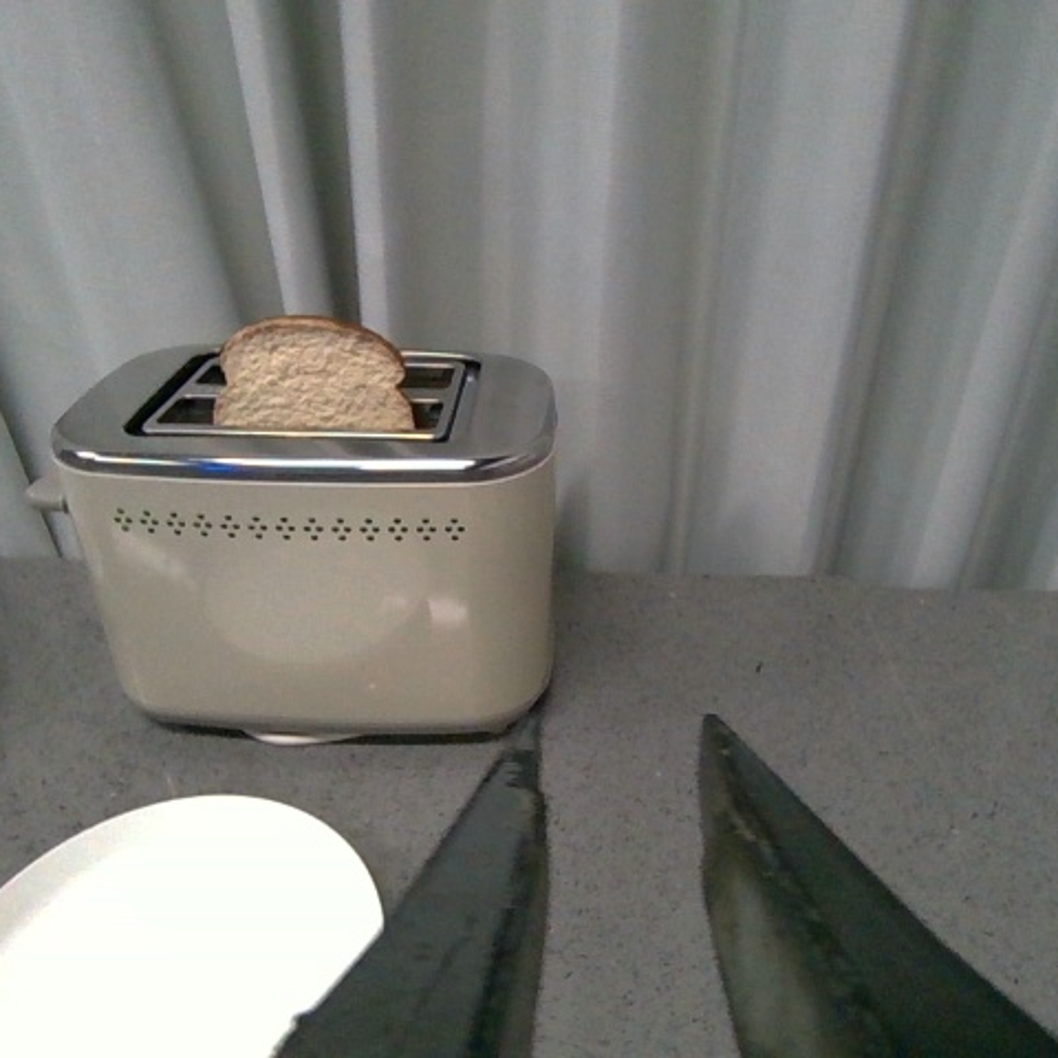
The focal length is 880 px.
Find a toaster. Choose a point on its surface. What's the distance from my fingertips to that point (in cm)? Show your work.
Where the fingertips would meet: pixel (596, 737), depth ≈ 10.0 cm
Toaster: pixel (298, 585), depth ≈ 42.9 cm
Forward = object depth - fingertip depth = 42.9 - 10.0 = 32.9 cm
Right of the fingertips ≈ -12.0 cm
Down from the fingertips ≈ 0.0 cm
Total distance = √(forward² + right² + down²) = √(32.9² + (-12.0)² + 0.0²) = 35.0 cm
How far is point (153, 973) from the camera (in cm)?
37.5
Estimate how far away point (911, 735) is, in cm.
50.3
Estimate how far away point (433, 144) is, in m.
0.54
